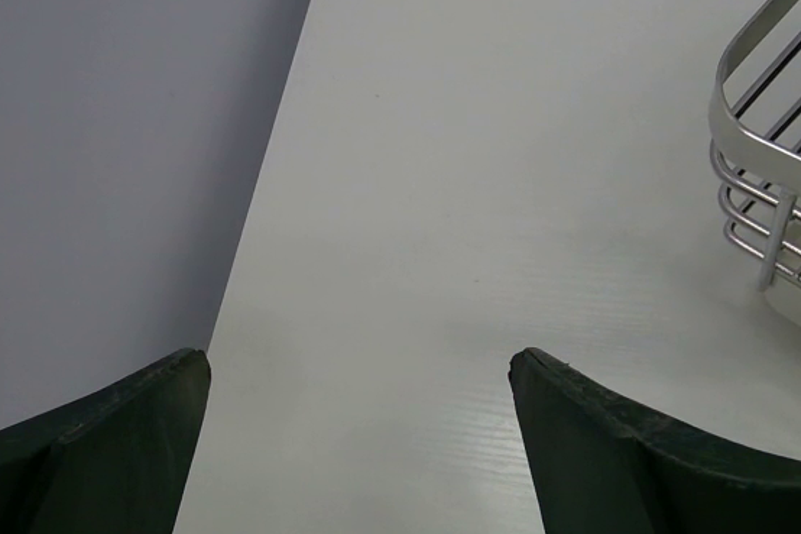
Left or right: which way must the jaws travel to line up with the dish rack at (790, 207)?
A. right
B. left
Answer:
A
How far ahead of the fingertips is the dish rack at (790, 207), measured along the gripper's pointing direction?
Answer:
2.3 centimeters
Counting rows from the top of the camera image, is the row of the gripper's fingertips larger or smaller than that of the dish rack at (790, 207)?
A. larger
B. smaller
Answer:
A
